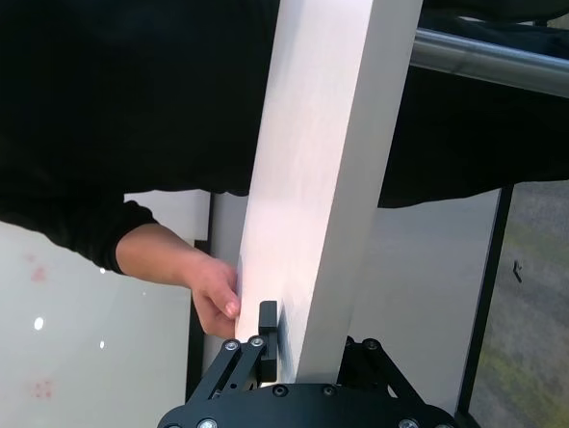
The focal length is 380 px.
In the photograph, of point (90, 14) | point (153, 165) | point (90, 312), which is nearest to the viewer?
point (90, 14)

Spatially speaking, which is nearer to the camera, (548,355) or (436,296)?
(548,355)

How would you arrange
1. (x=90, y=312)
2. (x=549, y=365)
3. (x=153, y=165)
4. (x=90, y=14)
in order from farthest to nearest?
1. (x=90, y=312)
2. (x=549, y=365)
3. (x=153, y=165)
4. (x=90, y=14)

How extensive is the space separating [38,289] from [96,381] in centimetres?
39.0

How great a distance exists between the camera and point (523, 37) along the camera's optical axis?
0.614m

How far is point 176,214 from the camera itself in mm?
1236

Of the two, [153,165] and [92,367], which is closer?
[153,165]

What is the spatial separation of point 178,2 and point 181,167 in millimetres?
218

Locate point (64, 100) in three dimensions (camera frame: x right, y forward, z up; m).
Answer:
(-0.276, 0.463, 0.142)

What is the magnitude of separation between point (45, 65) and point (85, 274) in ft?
3.231

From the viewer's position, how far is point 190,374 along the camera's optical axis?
135.4cm

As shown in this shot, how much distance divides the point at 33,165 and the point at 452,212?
1.295 metres

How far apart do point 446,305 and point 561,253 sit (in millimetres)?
455

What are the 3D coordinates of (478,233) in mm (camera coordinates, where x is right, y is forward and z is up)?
(713, 1401, -73)

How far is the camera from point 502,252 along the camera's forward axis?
1.372m

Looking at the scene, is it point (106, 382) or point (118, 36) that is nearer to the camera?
point (118, 36)

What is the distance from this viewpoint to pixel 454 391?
152.0 cm

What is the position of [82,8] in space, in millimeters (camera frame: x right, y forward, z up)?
(-237, 432, 241)

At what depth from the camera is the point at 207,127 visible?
529 mm

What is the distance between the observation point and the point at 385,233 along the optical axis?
1.372m

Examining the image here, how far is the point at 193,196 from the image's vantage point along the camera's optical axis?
48.31 inches

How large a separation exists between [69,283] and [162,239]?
0.911 m

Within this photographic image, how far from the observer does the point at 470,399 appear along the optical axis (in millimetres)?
1481
